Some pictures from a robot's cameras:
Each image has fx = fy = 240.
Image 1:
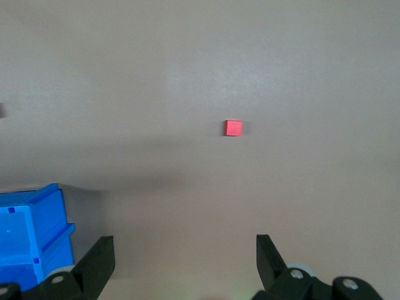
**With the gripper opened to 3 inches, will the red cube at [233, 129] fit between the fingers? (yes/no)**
Yes

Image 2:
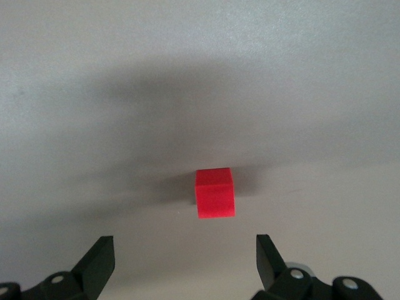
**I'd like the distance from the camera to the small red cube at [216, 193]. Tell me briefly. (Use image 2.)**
Looks like 8.7 inches.

